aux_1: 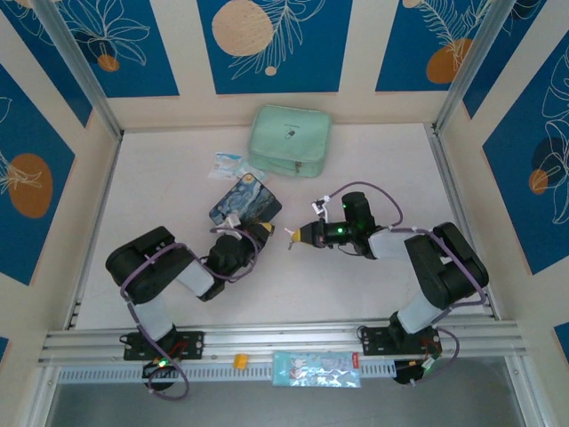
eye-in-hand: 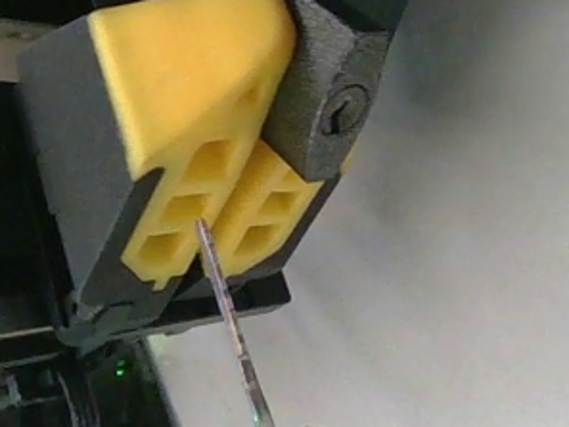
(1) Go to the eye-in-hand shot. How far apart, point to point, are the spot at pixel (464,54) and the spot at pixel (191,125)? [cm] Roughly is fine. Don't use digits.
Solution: eleven centimetres
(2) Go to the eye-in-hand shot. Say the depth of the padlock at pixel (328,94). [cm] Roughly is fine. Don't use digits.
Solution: thirteen centimetres
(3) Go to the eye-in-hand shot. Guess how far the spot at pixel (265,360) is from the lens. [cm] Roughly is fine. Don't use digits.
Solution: thirty-two centimetres
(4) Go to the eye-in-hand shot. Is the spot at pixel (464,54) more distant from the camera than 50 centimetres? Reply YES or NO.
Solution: NO
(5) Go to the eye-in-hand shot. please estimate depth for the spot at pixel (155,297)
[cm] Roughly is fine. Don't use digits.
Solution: sixteen centimetres
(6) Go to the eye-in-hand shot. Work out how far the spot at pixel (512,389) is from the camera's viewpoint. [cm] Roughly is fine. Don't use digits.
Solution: eighteen centimetres
